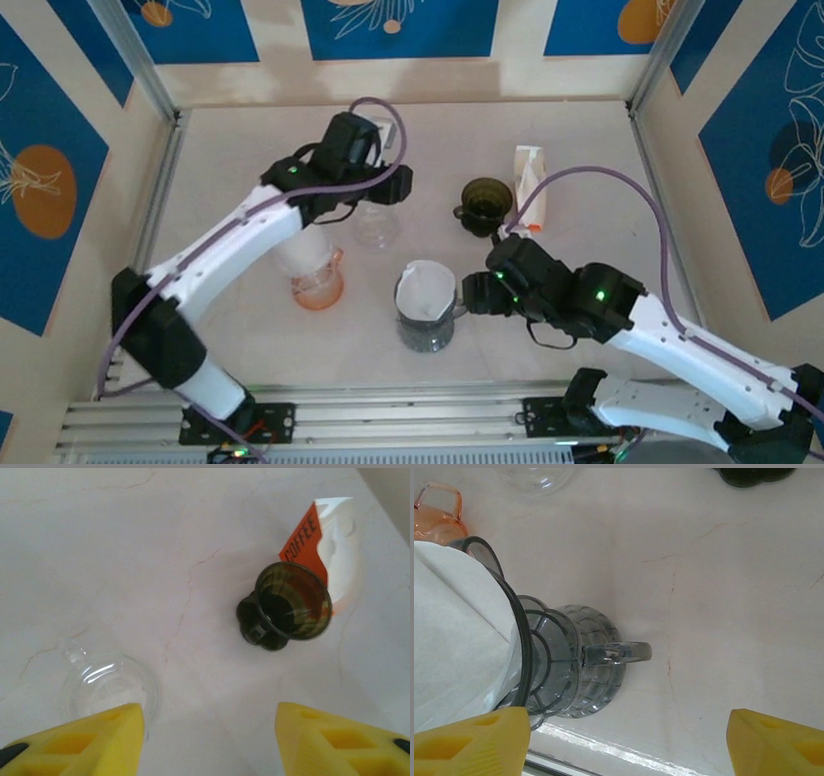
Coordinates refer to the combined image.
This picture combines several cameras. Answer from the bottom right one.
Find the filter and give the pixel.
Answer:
[445, 642]

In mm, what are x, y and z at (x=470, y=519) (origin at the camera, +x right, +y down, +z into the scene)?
(-189, -129, 362)

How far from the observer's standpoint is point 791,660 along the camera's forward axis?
247mm

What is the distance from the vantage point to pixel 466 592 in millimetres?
148

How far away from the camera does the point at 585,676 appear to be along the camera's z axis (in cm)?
21.6

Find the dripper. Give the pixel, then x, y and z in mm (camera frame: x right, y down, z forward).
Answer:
(571, 665), at (-32, 30, 198)

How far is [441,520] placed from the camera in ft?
1.059

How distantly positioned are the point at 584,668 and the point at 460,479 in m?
0.330

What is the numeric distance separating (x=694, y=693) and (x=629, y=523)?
0.188m

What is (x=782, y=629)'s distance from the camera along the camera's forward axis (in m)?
0.252

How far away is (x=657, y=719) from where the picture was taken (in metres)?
0.272

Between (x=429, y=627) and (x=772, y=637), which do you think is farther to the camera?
(x=772, y=637)

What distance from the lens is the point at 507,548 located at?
342 millimetres

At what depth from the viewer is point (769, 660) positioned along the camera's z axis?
252 mm

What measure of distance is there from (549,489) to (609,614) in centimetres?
16.9

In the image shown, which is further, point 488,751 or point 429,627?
point 429,627

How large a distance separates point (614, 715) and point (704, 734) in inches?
3.42

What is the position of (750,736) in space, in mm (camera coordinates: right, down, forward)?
(36, 31, 77)

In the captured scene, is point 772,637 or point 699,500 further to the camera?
point 699,500
